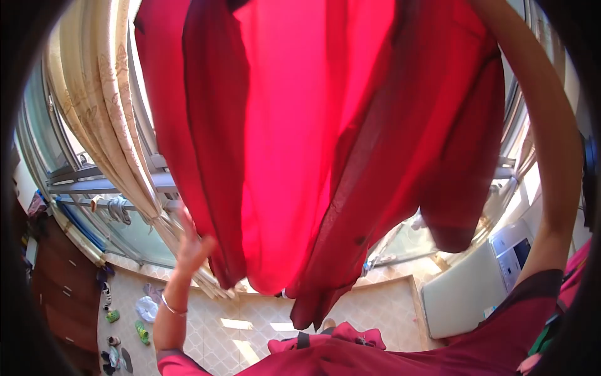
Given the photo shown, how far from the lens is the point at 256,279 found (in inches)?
15.05

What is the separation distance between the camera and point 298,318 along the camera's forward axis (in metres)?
0.336

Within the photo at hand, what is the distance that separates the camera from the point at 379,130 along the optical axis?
159 mm

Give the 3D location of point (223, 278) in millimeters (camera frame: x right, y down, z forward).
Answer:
(-180, 214, 367)

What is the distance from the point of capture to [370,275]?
4.124 ft

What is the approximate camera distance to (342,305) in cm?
119.1

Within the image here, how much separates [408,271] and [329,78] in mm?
1587

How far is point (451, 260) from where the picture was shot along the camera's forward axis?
1.083 metres

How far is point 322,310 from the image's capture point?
32.2 centimetres

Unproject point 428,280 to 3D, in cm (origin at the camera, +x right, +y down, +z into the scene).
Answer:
(104.6, 81.1, 121.1)

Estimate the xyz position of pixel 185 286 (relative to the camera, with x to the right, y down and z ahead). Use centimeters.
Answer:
(-20.9, 18.3, 25.8)

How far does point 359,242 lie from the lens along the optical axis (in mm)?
226

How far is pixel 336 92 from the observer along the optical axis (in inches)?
6.18
